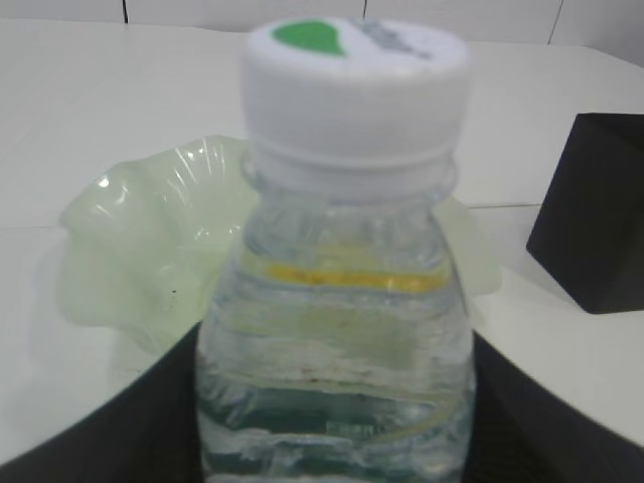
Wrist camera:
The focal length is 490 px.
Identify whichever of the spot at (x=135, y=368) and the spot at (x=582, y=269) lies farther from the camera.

spot at (x=582, y=269)

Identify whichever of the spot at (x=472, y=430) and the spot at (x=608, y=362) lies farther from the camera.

spot at (x=608, y=362)

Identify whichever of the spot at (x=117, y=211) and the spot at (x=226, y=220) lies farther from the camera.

spot at (x=226, y=220)

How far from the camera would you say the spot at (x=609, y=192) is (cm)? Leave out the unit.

28.7

